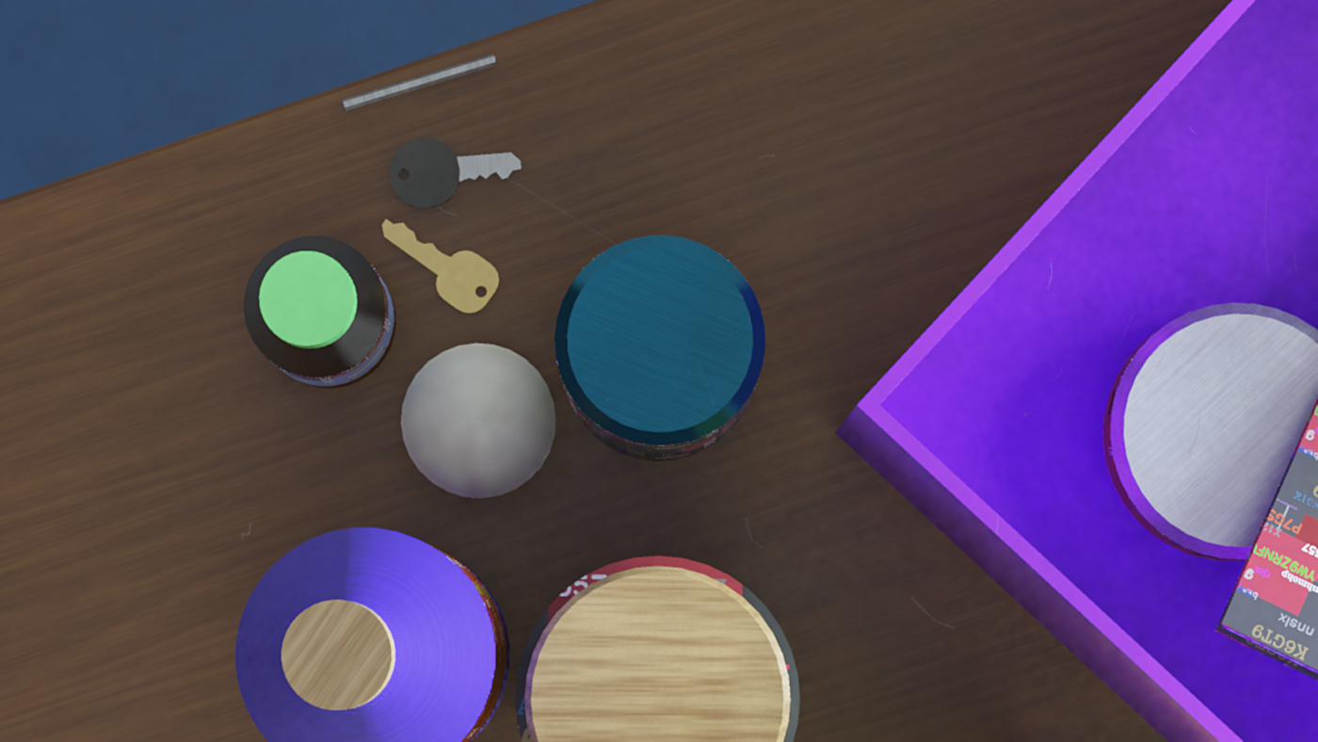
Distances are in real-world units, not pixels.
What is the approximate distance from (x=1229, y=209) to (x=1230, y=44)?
56 mm

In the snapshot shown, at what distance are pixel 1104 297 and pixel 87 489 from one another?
1.148ft

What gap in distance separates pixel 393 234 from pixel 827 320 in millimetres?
150

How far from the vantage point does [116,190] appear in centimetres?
156.7

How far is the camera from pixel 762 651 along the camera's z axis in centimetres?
140.5

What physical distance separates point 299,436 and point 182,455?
4.0cm

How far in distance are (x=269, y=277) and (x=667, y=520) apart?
0.178 meters

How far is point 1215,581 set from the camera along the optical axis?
1556 mm

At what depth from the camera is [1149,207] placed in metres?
1.564

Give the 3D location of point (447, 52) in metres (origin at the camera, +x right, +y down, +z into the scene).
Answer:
(-0.072, -0.108, 1.571)

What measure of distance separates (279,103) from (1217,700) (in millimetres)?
958

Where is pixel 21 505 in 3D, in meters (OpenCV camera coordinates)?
(-0.215, 0.045, 1.560)

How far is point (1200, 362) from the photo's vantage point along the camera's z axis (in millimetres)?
1526

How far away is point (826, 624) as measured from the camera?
5.113 feet

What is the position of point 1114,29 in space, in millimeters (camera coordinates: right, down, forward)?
(155, -116, 1571)

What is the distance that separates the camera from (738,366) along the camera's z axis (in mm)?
1441

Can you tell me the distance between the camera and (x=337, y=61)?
2.396 meters

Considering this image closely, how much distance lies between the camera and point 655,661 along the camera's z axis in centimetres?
140.4
